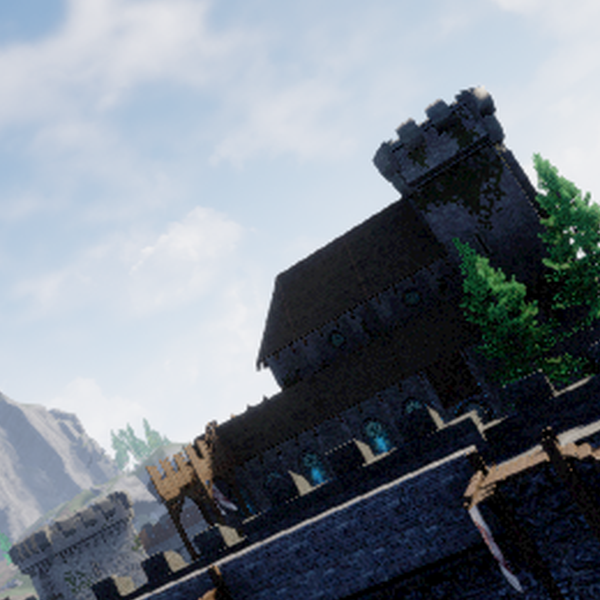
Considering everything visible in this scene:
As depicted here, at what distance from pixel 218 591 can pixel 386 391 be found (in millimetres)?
26175

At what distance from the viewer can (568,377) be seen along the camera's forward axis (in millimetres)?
43650

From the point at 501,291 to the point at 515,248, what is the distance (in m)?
7.74

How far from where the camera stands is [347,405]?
50.0 meters

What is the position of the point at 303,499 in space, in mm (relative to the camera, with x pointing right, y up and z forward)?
(3, -7824, 28711)

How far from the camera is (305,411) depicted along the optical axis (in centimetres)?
5146

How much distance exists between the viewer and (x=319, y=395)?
5154cm

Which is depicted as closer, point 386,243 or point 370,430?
point 370,430

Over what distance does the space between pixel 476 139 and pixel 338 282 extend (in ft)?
43.1

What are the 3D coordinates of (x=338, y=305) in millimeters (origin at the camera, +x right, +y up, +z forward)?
(2390, -557, 53731)

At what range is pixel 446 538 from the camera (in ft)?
77.4

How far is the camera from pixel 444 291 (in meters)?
51.5

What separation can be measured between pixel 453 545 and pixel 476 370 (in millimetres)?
25115

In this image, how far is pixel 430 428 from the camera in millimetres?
28007

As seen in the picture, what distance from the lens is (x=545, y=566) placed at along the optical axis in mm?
23154

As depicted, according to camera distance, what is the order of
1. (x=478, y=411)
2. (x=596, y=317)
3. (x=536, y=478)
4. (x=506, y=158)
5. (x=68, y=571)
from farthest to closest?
1. (x=68, y=571)
2. (x=478, y=411)
3. (x=506, y=158)
4. (x=596, y=317)
5. (x=536, y=478)

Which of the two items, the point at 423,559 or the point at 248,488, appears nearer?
the point at 423,559

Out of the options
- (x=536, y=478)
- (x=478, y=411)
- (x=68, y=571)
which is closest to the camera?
(x=536, y=478)

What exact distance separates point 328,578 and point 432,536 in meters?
3.78

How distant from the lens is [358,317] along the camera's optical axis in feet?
174

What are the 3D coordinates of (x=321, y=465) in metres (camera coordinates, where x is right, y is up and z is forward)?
(1.25, -11.44, 50.98)

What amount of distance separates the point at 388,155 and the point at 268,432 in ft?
68.0
